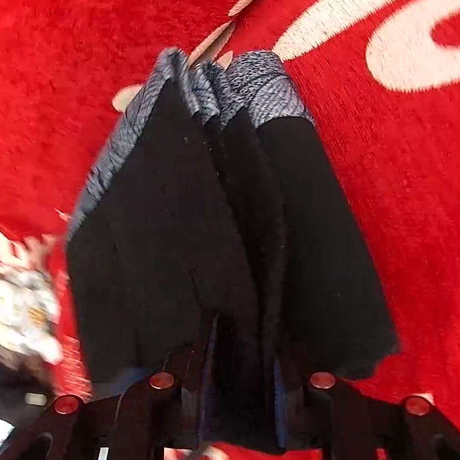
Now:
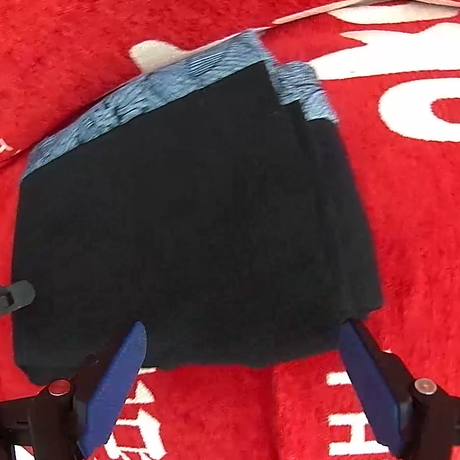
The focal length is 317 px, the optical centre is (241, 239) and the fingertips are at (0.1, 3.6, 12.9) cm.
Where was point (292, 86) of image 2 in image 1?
[234, 92]
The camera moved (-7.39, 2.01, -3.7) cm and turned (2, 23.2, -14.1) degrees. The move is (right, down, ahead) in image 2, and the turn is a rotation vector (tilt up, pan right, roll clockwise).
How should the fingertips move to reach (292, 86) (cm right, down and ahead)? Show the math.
In image 1: (234, 92)
Lens distortion: significant, but it mostly cancels in the depth
Corrected for the turn = (234, 92) rotated by (-2, -23.2, 14.1) degrees = (138, 82)
Parallax in x = 138 - 292 = -154 px
Pixels from centre = 138 - 241 = -103 px
Depth = (focal length * move right - pixels from centre * move ahead) / parallax = (317 * (-7.39) - (-103) * (-3.7)) / (-154) = (-2342.63 - 381.1) / (-154) = -2723.73 / (-154) = 17.7 cm
Right of the camera: about 3.2 cm
Down from the camera: about -9.4 cm
From the fingertips = (right, down, depth) - fingertips = (3.2, -9.4, 17.7) - (0.1, 3.6, 12.9) = (3.1, -13.0, 4.8) cm
Between the fingers? no
